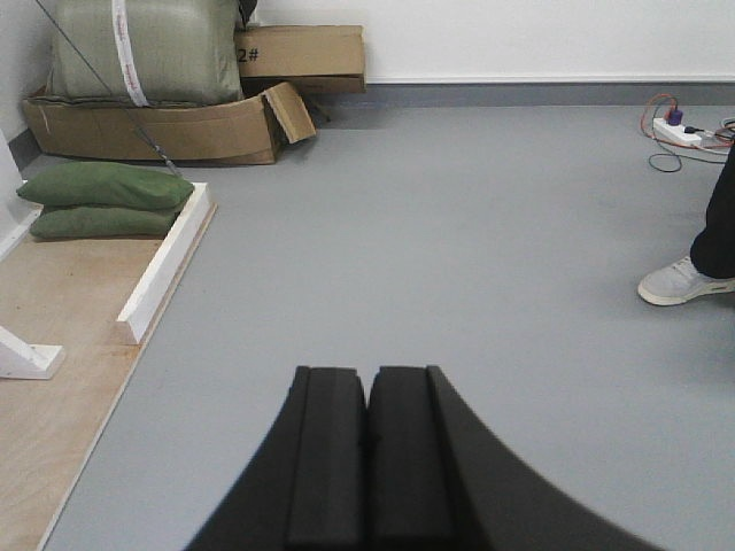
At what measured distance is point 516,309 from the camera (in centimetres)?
148.0

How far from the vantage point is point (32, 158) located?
222.7 cm

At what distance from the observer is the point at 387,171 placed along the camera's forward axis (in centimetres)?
209.1

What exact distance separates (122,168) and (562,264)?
132.0 cm

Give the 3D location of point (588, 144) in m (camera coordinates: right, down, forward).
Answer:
(0.859, -0.440, 2.230)

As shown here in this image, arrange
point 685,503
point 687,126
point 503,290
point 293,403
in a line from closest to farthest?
point 293,403, point 685,503, point 503,290, point 687,126

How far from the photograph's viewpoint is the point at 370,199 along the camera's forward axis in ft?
6.358

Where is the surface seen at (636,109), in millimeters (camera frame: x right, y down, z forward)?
(1160, -636, 2478)

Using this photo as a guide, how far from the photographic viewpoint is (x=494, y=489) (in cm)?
8.9

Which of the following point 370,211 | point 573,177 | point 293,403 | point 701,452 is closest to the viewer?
point 293,403

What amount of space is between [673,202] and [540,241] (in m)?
0.521

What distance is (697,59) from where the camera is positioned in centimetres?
238.7

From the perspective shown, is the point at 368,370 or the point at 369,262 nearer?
the point at 368,370

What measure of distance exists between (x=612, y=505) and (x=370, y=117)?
1836 millimetres

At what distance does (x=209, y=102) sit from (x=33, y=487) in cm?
131.7

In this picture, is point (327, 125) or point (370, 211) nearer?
point (370, 211)

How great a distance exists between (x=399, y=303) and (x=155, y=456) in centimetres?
67.7

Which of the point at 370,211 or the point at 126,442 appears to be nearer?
the point at 126,442

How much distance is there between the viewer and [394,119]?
2.465 meters

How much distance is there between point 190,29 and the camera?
190.5cm

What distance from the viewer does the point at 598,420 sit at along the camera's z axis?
1197 millimetres

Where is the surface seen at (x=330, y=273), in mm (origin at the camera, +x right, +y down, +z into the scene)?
(-105, 47, 1614)

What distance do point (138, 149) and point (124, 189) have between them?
525 millimetres
